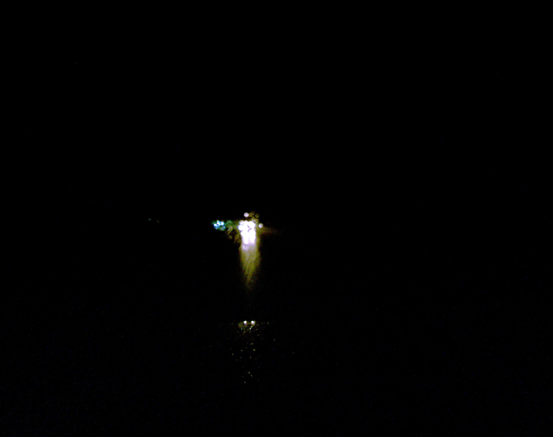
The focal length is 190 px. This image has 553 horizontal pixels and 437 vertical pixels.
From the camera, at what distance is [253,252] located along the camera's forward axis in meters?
9.99

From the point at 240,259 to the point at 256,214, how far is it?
43.7 meters

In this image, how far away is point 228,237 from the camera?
16639 millimetres

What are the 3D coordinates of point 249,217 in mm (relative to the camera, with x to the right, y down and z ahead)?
(-8278, -967, 57157)

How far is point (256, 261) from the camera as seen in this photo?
25.7 ft

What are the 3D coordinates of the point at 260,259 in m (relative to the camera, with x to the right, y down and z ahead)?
(-0.75, 1.64, 8.29)

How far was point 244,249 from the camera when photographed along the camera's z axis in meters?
11.2

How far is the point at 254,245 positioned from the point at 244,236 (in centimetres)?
811

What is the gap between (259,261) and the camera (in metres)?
7.85

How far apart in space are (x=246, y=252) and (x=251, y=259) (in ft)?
6.56

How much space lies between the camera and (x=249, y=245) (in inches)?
509

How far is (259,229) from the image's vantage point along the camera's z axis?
32.6 m

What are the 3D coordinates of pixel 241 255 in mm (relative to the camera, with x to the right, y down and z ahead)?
(-1747, 1666, 9317)

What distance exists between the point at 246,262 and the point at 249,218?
160 ft

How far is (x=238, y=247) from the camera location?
12.1 m

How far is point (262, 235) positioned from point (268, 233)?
4.83ft

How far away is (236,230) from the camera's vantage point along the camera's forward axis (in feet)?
106

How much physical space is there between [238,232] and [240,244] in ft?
42.6
